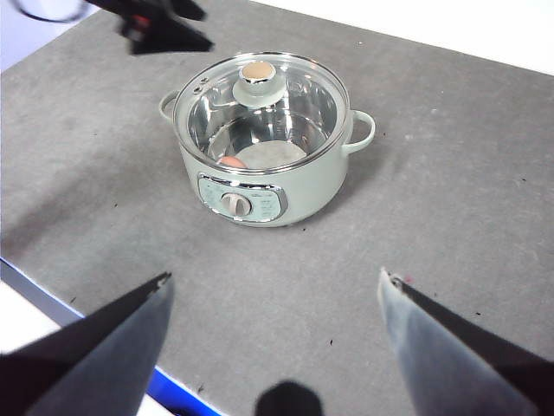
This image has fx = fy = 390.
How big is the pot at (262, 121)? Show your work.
Actual span ≈ 24.9 cm
Edges: (191, 184), (344, 87)
Apparent span = √((344 − 191)² + (184 − 87)²) = 181 px
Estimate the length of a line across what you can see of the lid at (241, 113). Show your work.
Actual span ≈ 23.3 cm
Edges: (174, 113), (345, 113)
Apparent span = 345 − 174 = 171 px
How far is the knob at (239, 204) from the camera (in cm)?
52.9
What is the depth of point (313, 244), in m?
0.555
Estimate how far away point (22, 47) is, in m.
0.871
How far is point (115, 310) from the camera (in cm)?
9.7
